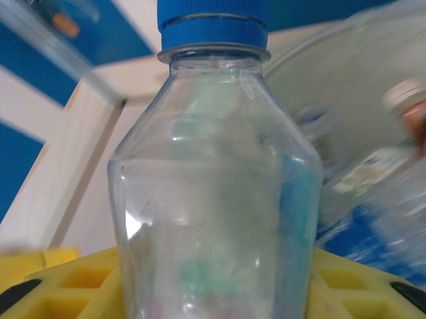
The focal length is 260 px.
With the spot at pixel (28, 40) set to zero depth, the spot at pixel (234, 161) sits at -22.6 in.
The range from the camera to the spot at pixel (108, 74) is 30.3 in.
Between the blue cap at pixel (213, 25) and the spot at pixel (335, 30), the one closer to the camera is the blue cap at pixel (213, 25).
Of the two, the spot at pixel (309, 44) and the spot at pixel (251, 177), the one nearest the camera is the spot at pixel (251, 177).
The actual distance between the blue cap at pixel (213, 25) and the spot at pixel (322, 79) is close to 9.1 in.
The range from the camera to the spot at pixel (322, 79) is 10.4 in.
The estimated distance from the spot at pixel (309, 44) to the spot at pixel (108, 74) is 26.5 in.
